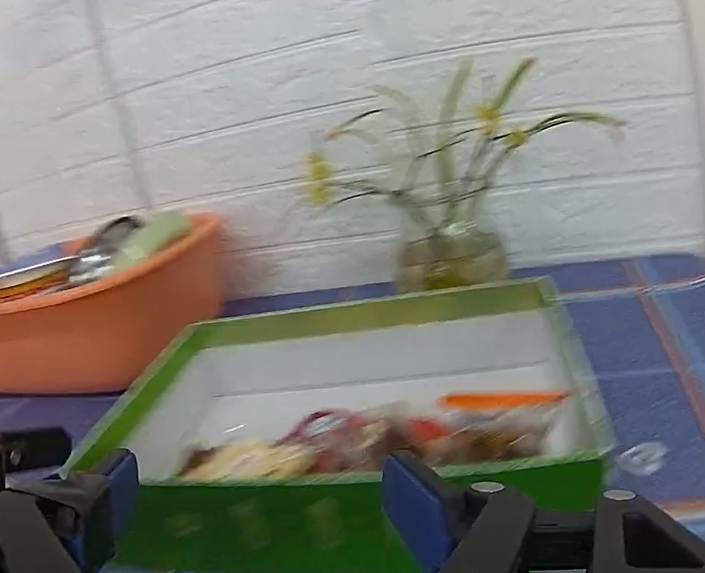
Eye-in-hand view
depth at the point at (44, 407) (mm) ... 536
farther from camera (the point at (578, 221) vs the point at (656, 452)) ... point at (578, 221)
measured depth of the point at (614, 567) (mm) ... 66
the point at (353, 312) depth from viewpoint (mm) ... 448
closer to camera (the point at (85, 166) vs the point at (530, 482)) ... point at (530, 482)
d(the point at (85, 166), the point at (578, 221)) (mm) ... 611
